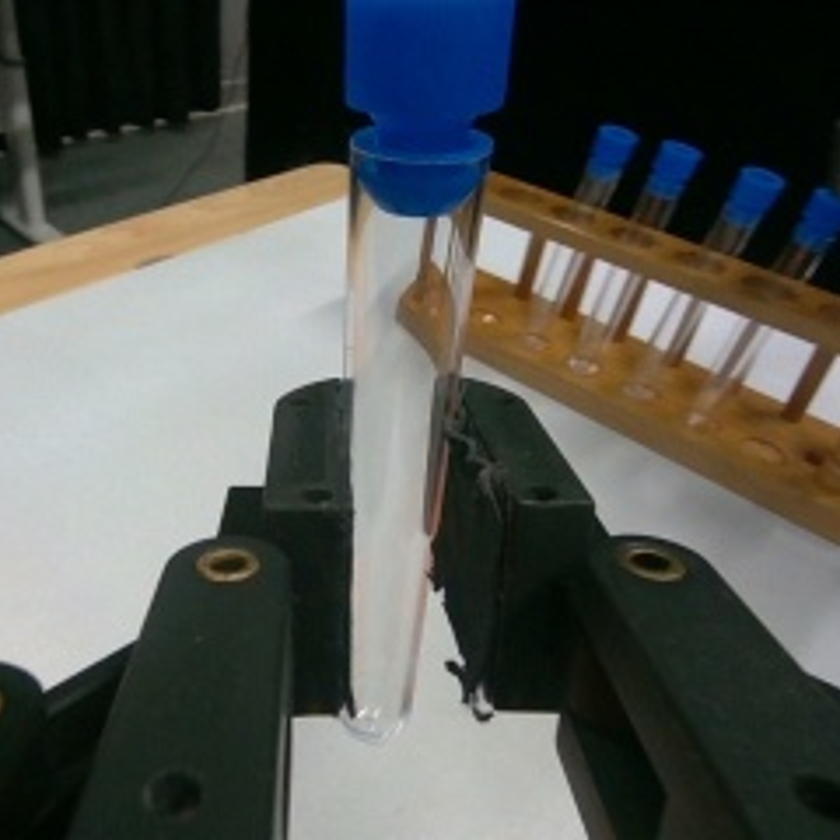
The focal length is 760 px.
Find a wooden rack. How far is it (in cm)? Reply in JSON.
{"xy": [803, 463], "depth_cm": 33.8}
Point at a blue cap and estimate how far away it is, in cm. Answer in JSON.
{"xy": [757, 187], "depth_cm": 29.7}
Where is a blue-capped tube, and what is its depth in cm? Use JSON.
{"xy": [726, 376], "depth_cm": 36.9}
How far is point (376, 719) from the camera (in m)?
0.10
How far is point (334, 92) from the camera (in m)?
1.35
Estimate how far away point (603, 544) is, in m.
0.07
